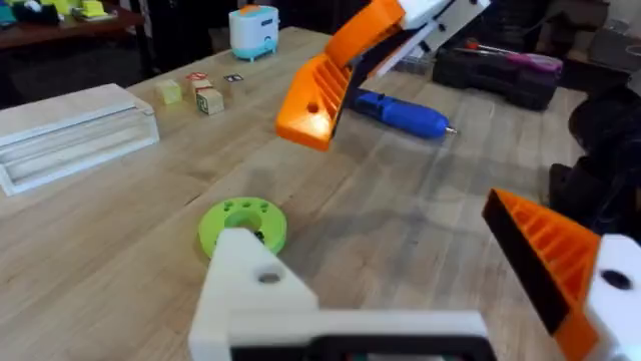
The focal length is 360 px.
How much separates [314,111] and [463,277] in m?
0.23

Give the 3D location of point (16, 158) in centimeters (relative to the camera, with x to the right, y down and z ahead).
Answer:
(-34.6, -2.9, 41.9)

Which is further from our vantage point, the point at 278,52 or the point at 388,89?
the point at 278,52

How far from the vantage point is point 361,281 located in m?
0.35

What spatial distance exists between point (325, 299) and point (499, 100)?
1.980 feet

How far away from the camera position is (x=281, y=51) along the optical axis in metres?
0.87

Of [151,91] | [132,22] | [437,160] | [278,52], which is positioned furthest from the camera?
[132,22]

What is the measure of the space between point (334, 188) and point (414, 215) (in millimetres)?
104

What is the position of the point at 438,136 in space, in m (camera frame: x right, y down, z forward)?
(0.195, -0.077, 0.591)

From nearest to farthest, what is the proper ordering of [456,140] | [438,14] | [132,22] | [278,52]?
[438,14]
[456,140]
[278,52]
[132,22]

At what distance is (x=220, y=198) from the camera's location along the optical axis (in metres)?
0.43

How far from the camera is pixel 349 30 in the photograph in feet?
0.81

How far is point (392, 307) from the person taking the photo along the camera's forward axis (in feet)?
1.09

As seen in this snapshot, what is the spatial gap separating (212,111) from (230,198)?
222mm

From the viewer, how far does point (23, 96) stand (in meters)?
2.32

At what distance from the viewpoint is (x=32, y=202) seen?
0.41 metres

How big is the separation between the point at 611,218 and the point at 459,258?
17.8cm

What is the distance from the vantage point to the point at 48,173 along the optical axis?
1.420 feet

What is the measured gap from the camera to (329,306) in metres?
0.33

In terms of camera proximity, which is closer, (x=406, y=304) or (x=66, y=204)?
(x=406, y=304)

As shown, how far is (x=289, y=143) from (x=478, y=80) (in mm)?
446

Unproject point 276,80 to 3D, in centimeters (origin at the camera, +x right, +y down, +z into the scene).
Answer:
(-8.2, -20.7, 73.1)
